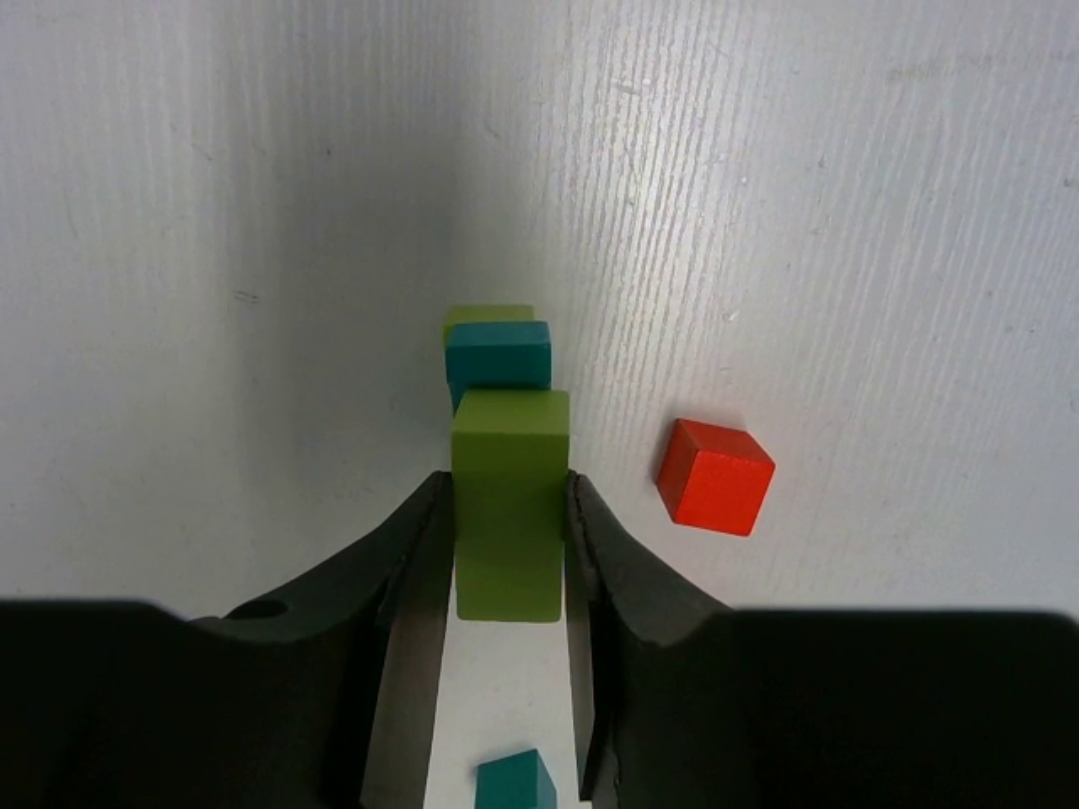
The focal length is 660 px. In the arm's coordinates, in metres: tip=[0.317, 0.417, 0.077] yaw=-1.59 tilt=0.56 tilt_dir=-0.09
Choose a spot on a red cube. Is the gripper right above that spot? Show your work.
Red cube: pixel (713, 479)
Going straight down, the gripper lands at: (511, 487)
Offset right in the image ≈ 0.059 m
Offset up in the image ≈ -0.016 m
Image right, in the arm's axes = (cos(yaw), sin(yaw)) = (cos(-1.59), sin(-1.59)) = (-0.019, -1.000)
Image up, in the arm's axes = (-sin(yaw), cos(yaw)) = (1.000, -0.019)
Move = offset right · image right + offset up · image up = 0.059 · (-0.019, -1.000) + (-0.016) · (1.000, -0.019) = (-0.017, -0.059) m
Goal = tip + move = (0.317, 0.417) + (-0.017, -0.059) = (0.300, 0.358) m
Length of the move = √((-0.017)² + (-0.059)²) = 0.061 m
Lined up (within 0.02 m)? 0.061 ≥ 0.02, so no
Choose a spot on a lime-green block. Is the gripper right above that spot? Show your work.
Lime-green block: pixel (511, 433)
Going straight down, the gripper lands at: (511, 487)
Offset right in the image ≈ 0.000 m
Offset up in the image ≈ 0.015 m
Image right, in the arm's axes = (cos(yaw), sin(yaw)) = (cos(-1.59), sin(-1.59)) = (-0.019, -1.000)
Image up, in the arm's axes = (-sin(yaw), cos(yaw)) = (1.000, -0.019)
Move = offset right · image right + offset up · image up = 0.000 · (-0.019, -1.000) + 0.015 · (1.000, -0.019) = (0.015, 0.000) m
Goal = tip + move = (0.317, 0.417) + (0.015, 0.000) = (0.332, 0.417) m
Length of the move = √(0.015² + 0.000²) = 0.015 m
Lined up (within 0.02 m)? 0.015 < 0.02, so yes
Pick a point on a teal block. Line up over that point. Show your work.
Teal block: pixel (515, 782)
Going straight down, the gripper lands at: (511, 487)
Offset right in the image ≈ 0.001 m
Offset up in the image ≈ -0.150 m
Image right, in the arm's axes = (cos(yaw), sin(yaw)) = (cos(-1.59), sin(-1.59)) = (-0.019, -1.000)
Image up, in the arm's axes = (-sin(yaw), cos(yaw)) = (1.000, -0.019)
Move = offset right · image right + offset up · image up = 0.001 · (-0.019, -1.000) + (-0.150) · (1.000, -0.019) = (-0.150, 0.002) m
Goal = tip + move = (0.317, 0.417) + (-0.150, 0.002) = (0.167, 0.419) m
Length of the move = √((-0.150)² + 0.002²) = 0.150 m
Lined up to begin with (within 0.02 m)? 0.150 ≥ 0.02, so no
